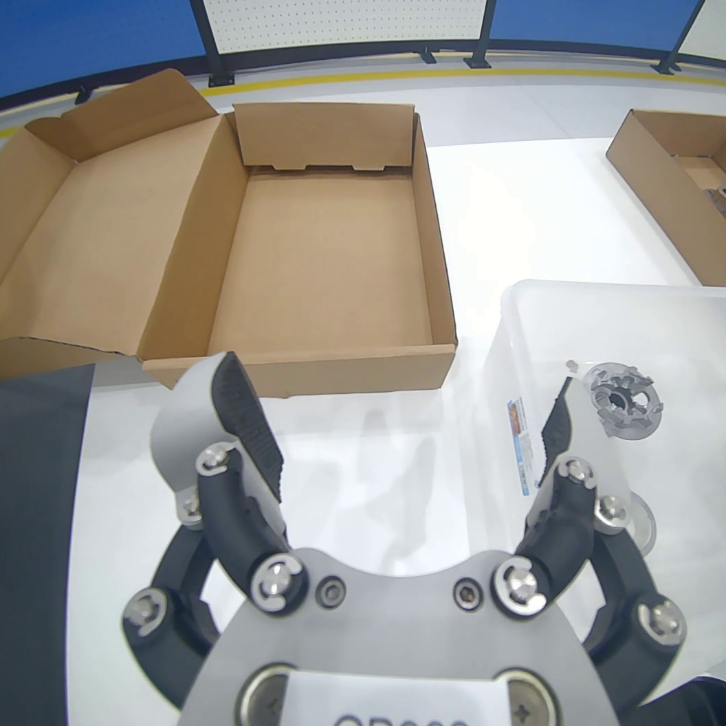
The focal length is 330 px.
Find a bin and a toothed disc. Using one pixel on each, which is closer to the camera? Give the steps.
Bin: at (705, 323), depth ≈ 26.9 cm
Toothed disc: at (623, 409), depth ≈ 22.8 cm
Comparison: 22.8 < 26.9
Closer: toothed disc
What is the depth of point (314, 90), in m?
1.395
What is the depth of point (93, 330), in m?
0.239
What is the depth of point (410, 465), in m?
0.258
